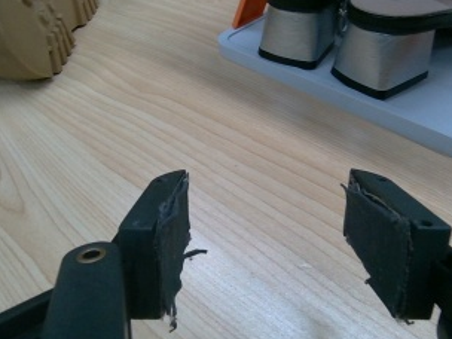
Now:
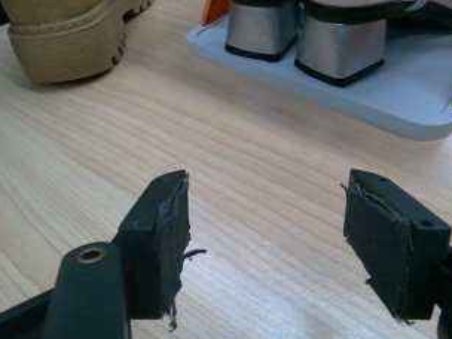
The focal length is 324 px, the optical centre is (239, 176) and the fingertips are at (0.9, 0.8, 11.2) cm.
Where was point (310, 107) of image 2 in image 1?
[346, 119]
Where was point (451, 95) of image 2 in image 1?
out of view
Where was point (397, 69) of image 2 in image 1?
[442, 82]
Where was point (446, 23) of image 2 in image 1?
out of view
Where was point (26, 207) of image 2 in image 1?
[53, 210]
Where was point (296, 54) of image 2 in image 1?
[334, 62]
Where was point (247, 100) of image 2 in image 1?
[280, 108]
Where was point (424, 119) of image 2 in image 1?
out of view
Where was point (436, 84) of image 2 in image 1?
out of view
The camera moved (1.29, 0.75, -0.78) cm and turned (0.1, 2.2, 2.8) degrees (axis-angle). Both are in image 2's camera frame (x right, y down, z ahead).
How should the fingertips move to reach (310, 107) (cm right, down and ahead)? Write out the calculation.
Same point in image 1: (346, 119)
Lens distortion: small, but there's too little parallax to triangulate reliably
Depth ≈ 23.5 cm
Right of the camera = (x - centre x) × depth / focal length = (310 - 239) × 23.5 / 324 = 5.1 cm
Down from the camera = (y - centre y) × depth / focal length = (107 - 176) × 23.5 / 324 = -5.0 cm
From the fingertips = (right, down, depth) - fingertips = (5.1, -5.0, 23.5) - (0.9, 0.8, 11.2) = (4.2, -5.8, 12.3) cm
Between the fingers? no
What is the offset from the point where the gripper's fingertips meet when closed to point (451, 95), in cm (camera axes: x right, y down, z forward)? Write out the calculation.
Same point in image 1: out of view, so can't triangulate
Depth ≈ 21.5 cm
Right of the camera = (x - centre x) × depth / focal length = (451 - 239) × 21.5 / 324 = 14.1 cm
Down from the camera = (y - centre y) × depth / focal length = (95 - 176) × 21.5 / 324 = -5.4 cm
From the fingertips = (right, down, depth) - fingertips = (14.1, -5.4, 21.5) - (0.9, 0.8, 11.2) = (13.2, -6.2, 10.3) cm
Between the fingers? no
